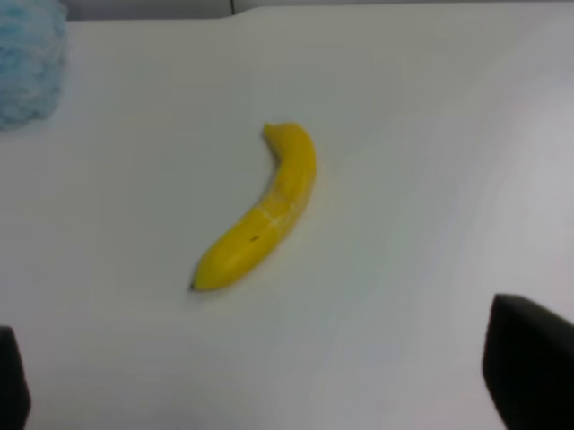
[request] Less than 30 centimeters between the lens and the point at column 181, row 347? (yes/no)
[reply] No
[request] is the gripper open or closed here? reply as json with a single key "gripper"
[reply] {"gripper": "open"}
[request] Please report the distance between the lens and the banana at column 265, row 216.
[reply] Roughly 42.3 centimeters from the viewpoint.
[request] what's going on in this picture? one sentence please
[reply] a banana sits on a white tabletop between two dark gripper fingers, with something pale blue and crinkly in the top left corner.
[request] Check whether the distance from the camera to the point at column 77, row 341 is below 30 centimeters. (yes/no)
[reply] No
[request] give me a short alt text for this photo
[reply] a yellow banana lying on a plain white surface.
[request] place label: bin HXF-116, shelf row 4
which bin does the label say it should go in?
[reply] bin HXF-116
